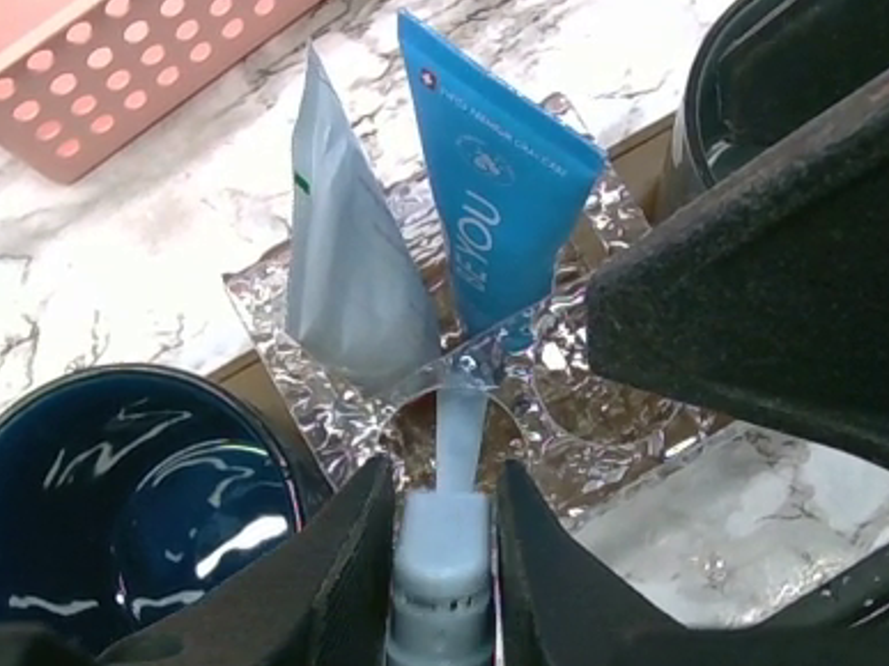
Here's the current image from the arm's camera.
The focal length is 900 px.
Prompt: From the jaws, how far left or right is the dark blue cup at 122,506? Roughly is fine.
Response: Left 11 centimetres.

Prompt: What is the distance between the camera and the slim white toothbrush at 437,598? Roughly is fine.
Response: About 12 centimetres.

Prompt: Along the gripper's forward direction, how far do the fingertips have left to the dark blue cup at 122,506? Roughly is fine.
Response: About 7 centimetres.

